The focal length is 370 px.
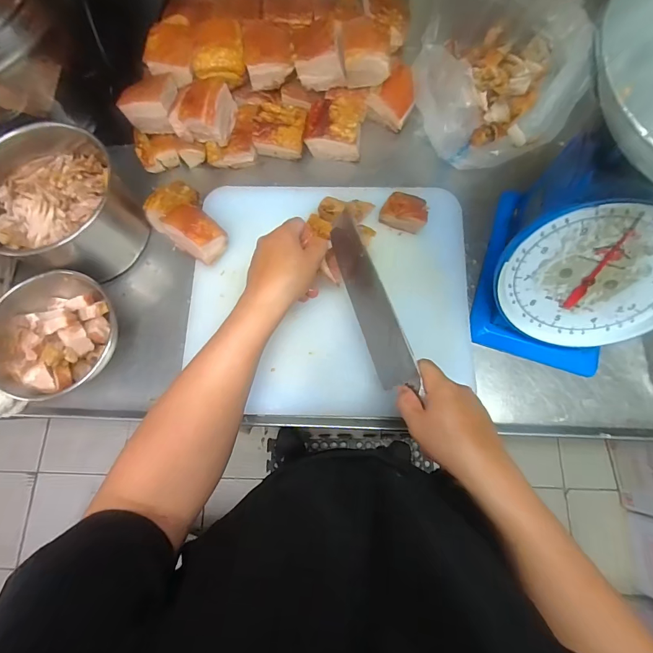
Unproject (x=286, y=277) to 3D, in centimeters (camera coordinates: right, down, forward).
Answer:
(-4.2, -5.1, 38.4)

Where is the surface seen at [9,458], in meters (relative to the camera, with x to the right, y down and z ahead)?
(-1.160, 0.482, 1.347)

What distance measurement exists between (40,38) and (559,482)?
5.276ft

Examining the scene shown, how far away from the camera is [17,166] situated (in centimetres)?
55.3

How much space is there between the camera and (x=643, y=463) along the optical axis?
3.513 feet

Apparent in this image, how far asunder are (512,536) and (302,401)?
28.2 cm

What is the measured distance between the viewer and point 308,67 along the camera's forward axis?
1.815 ft

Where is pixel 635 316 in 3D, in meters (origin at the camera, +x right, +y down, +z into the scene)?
(0.374, -0.012, 0.444)

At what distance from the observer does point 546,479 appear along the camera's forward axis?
120.2cm

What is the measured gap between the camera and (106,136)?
2.046 ft

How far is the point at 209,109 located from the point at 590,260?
1.781 feet

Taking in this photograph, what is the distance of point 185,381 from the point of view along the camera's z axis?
0.34m

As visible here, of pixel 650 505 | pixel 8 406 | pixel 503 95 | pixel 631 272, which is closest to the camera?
pixel 631 272

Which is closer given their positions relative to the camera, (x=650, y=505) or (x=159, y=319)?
(x=159, y=319)

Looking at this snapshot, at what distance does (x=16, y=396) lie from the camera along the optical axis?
0.48 meters

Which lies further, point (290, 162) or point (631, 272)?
point (290, 162)

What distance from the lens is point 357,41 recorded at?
53.8 centimetres

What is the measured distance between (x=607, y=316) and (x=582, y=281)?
64 mm

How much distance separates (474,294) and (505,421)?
7.38 inches

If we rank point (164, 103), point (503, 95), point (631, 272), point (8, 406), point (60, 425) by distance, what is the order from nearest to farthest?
point (631, 272) → point (8, 406) → point (164, 103) → point (503, 95) → point (60, 425)

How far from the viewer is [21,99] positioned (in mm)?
494

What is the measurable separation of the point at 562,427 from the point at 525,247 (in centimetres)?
25.1
